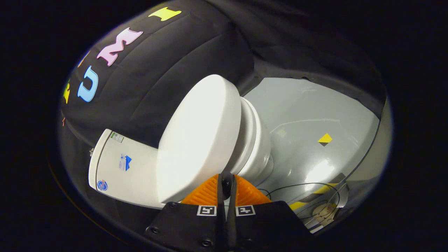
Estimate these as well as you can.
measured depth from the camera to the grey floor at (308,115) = 45 centimetres
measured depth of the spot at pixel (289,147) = 43 centimetres
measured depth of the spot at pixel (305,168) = 34 centimetres
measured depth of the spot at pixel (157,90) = 65 centimetres
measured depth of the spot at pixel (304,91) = 51 centimetres
